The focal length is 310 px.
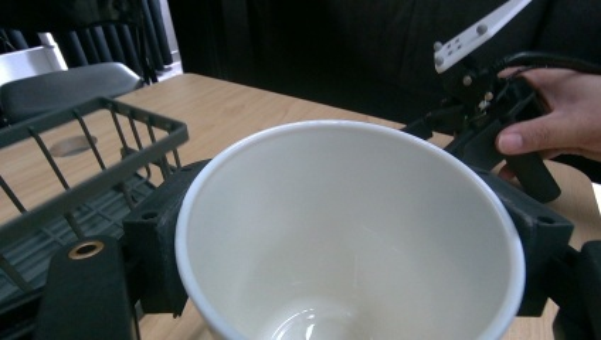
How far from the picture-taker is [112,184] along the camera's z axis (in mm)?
150

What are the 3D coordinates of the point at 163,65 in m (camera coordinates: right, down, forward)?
(-1.008, -0.769, 2.253)

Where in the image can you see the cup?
(347, 234)

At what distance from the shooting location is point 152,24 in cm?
208.5

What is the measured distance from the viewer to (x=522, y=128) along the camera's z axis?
0.220 meters

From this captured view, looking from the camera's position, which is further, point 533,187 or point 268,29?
point 268,29

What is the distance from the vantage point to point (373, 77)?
3.966 ft

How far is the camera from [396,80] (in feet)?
3.813

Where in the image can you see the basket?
(78, 176)

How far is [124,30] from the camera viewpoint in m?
1.971

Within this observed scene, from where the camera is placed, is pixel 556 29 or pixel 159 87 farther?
pixel 556 29

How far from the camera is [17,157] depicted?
1.114ft

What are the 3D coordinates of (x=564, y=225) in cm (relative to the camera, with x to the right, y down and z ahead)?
(5.8, 1.2, 6.7)

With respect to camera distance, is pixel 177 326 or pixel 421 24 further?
pixel 421 24

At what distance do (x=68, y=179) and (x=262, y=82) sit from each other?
132.9 centimetres

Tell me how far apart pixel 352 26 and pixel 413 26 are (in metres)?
0.233

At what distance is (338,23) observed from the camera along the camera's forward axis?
1.198 m

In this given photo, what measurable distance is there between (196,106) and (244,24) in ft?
3.684

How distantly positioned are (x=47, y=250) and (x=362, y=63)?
3.909 feet
